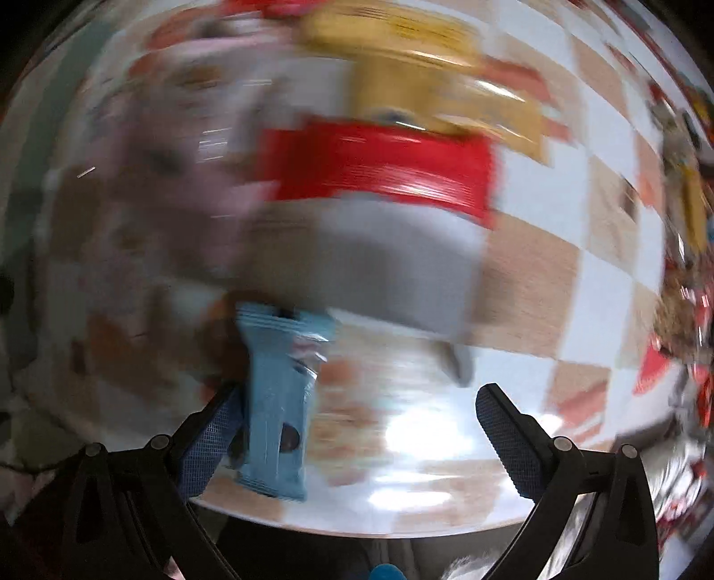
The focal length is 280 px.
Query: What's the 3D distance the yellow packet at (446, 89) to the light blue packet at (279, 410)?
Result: Roughly 135 mm.
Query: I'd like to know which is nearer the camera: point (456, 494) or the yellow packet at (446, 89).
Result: The yellow packet at (446, 89).
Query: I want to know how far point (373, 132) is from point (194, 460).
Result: Roughly 122 mm.
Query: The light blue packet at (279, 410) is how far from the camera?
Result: Roughly 89 mm.
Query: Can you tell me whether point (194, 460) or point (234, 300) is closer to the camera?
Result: Point (194, 460).
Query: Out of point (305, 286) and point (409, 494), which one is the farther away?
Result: Point (409, 494).
